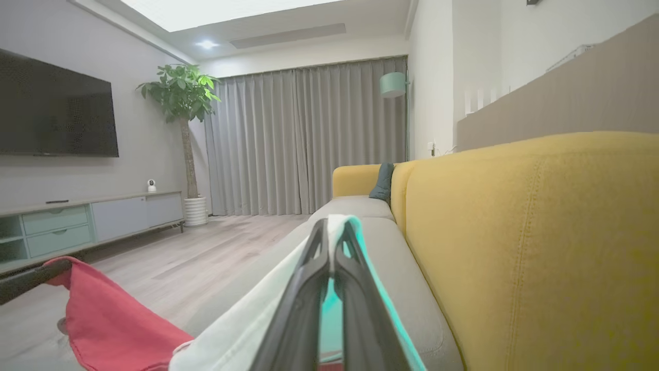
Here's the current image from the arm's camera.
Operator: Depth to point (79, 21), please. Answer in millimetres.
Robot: It's roughly 2150mm from the lens.
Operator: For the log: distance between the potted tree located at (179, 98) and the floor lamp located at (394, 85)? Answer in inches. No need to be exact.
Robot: approx 100in
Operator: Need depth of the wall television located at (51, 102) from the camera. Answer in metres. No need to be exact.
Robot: Its depth is about 1.91m.
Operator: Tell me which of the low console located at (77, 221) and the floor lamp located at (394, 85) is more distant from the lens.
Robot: That would be the floor lamp.
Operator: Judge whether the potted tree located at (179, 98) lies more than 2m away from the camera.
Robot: yep
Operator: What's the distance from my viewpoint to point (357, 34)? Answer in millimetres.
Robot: Close to 3359mm.
